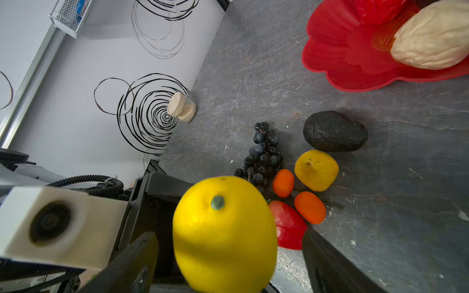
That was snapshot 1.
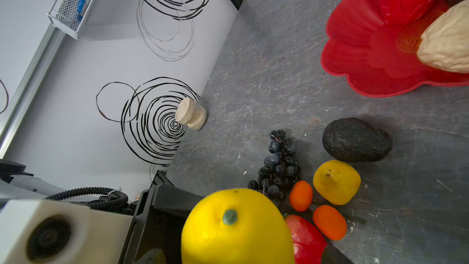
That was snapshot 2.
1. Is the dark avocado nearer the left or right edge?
right
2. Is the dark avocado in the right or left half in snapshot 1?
right
